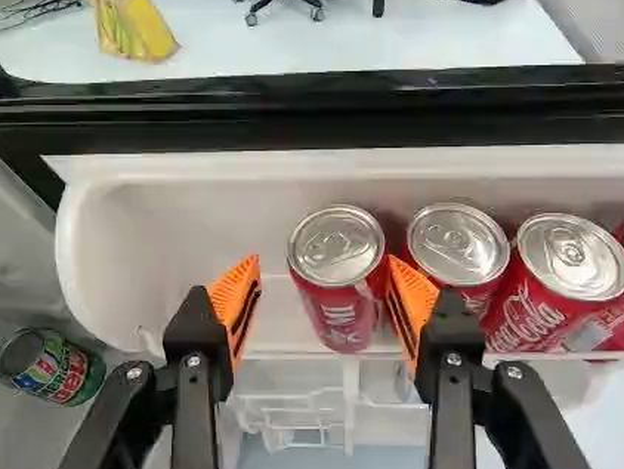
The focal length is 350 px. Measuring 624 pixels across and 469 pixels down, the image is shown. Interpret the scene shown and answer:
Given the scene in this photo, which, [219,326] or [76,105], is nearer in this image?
[219,326]

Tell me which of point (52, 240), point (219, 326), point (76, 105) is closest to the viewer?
point (219, 326)

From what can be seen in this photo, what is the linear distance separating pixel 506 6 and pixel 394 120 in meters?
2.453

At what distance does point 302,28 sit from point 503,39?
107.9 cm

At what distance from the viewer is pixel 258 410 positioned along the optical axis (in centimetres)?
45.1

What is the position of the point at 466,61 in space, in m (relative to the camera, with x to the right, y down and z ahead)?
(0.750, -0.839, 1.632)

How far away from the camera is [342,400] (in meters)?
0.395

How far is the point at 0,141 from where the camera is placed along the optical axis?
18.8cm

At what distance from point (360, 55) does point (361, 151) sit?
1792 millimetres

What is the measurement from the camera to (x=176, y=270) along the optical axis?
0.269 metres

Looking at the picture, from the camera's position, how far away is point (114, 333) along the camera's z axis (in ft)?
0.716

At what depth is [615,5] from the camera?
0.740 m

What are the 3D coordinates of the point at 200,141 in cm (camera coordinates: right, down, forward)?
(-5.7, -4.8, 17.9)

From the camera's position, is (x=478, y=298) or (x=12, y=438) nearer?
(x=478, y=298)

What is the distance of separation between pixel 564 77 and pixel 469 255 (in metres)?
0.094

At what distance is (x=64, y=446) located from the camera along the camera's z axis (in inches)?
17.77

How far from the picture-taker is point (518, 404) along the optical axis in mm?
110

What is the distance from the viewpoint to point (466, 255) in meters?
0.186

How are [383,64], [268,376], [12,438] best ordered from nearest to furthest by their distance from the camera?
1. [268,376]
2. [12,438]
3. [383,64]

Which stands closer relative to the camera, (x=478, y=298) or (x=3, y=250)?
(x=478, y=298)

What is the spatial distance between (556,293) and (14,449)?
59.7 cm

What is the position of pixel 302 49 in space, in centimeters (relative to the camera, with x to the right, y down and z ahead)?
(-5.0, -97.8, 180.4)

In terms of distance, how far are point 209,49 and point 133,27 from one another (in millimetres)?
367
